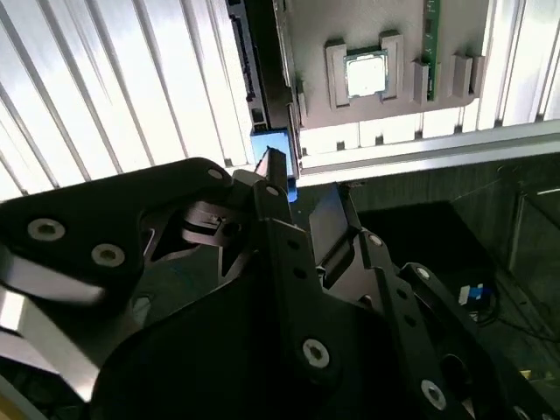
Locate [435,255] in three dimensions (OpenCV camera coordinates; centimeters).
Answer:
(50.8, 15.3, 112.1)

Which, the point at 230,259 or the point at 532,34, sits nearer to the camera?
the point at 230,259

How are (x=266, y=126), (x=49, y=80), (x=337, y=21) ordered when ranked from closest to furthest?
(x=266, y=126) → (x=337, y=21) → (x=49, y=80)

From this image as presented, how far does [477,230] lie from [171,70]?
1446 millimetres

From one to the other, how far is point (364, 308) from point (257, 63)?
0.434 ft

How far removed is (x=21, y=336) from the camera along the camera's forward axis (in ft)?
0.229

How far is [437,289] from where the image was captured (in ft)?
0.368

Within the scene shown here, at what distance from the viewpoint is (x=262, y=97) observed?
0.179m

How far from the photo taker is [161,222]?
0.299 feet

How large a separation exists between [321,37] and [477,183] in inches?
48.60

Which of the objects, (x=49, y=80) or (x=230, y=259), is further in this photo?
(x=49, y=80)

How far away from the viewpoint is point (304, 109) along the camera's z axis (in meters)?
0.314

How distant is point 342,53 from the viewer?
293 millimetres

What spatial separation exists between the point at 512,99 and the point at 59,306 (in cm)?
39.4

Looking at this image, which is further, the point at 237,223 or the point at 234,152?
the point at 234,152

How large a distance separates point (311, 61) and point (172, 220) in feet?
0.820

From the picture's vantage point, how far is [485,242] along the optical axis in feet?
4.738

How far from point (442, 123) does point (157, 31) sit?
0.281m

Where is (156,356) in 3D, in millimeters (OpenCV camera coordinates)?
(-21, 25, 58)

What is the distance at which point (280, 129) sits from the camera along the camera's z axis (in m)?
0.187

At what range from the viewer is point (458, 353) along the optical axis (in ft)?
0.314

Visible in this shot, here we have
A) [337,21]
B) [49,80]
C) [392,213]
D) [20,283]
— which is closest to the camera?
[20,283]

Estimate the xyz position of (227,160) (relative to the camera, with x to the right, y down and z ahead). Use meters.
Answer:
(-0.055, -0.050, 0.369)
